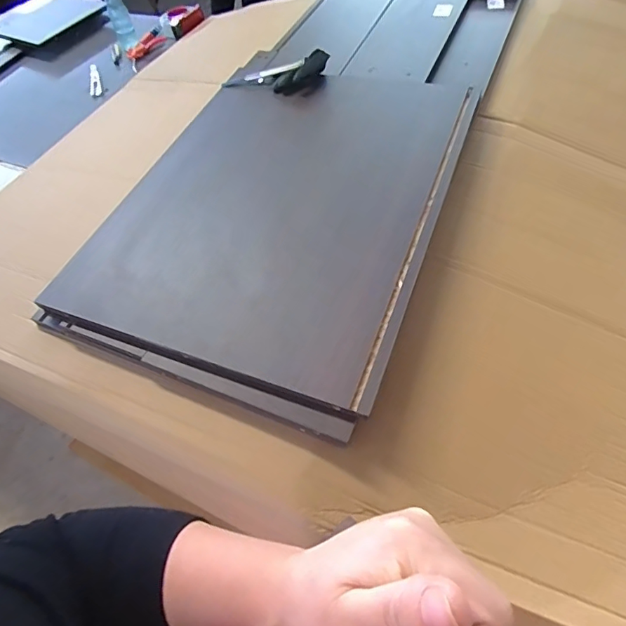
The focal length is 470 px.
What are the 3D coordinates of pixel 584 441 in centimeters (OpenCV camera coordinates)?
(37.1, 17.4, 67.0)

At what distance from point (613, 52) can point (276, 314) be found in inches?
45.72

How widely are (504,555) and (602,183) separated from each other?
0.718 meters

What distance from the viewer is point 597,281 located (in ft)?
2.683

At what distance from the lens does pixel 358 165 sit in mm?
900

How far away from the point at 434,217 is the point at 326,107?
0.440 metres

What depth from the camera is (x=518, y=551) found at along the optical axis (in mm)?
587

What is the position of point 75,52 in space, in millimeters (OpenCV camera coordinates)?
(-1033, -1128, 1944)

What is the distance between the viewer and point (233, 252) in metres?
0.794

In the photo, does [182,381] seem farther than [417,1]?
No

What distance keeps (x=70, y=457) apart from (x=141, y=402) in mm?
1034

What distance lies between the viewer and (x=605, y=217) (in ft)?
2.886

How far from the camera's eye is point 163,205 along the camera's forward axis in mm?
854

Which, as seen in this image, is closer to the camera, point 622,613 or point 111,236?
point 622,613

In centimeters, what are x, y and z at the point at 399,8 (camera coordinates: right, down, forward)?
(26.1, -92.1, 137.2)

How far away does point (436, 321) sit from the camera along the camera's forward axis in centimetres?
72.9

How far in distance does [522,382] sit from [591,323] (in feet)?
0.592

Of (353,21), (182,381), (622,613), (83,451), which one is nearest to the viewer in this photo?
(622,613)

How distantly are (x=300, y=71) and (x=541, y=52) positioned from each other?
637 millimetres

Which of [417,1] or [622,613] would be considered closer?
[622,613]

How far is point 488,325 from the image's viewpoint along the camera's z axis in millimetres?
751

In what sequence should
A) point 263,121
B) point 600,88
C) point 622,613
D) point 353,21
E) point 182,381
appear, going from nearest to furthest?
point 622,613, point 182,381, point 263,121, point 600,88, point 353,21

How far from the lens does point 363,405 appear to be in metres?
0.602
